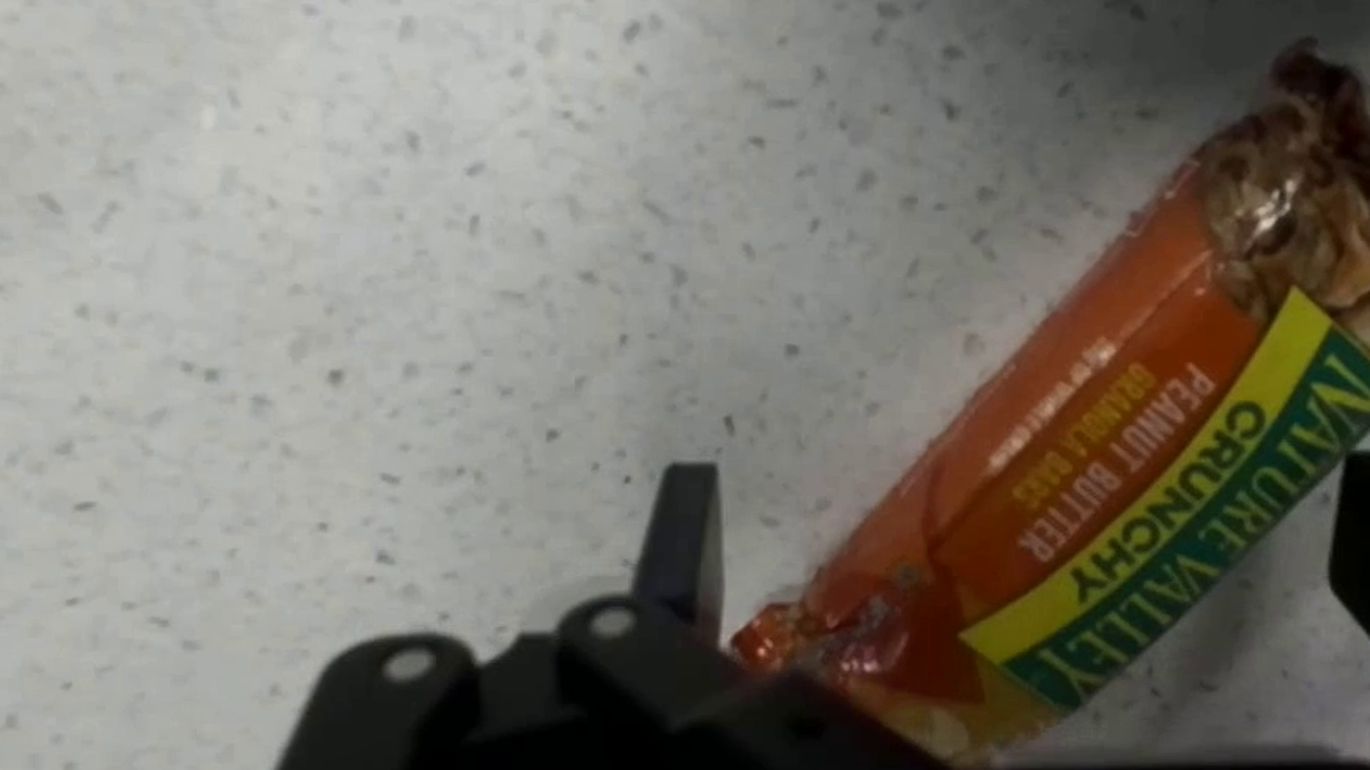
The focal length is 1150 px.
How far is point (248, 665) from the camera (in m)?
0.183
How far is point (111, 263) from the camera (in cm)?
16.0
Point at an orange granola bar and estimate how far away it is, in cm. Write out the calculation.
Position in the image: (1117, 449)
Edge pixels: (1027, 339), (1248, 547)
Apparent size = √((1248 - 1027)² + (547 - 339)²) = 303 px
Physical size ≈ 4.3 cm
Depth = focal length × physical size / apparent size = 1150 × 4.3 / 303 = 16.3 cm
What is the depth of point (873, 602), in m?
0.168
